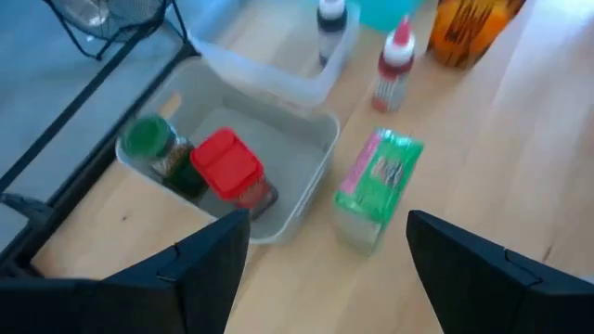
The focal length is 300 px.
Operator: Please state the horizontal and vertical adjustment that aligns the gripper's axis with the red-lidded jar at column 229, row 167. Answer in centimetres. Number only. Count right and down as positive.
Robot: (-7.3, 3.4)
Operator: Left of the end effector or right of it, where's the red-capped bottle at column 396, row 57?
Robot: right
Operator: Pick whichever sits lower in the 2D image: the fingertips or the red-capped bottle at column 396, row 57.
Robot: the fingertips
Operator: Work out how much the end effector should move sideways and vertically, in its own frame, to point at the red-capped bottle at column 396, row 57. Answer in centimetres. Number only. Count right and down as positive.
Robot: (8.2, -5.9)
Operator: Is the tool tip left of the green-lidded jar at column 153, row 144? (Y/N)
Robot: N
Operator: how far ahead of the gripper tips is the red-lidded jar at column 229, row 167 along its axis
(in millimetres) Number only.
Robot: 155
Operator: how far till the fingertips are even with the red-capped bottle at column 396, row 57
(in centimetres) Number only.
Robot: 21.1
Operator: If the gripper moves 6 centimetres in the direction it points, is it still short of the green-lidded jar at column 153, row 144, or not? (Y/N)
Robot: Y
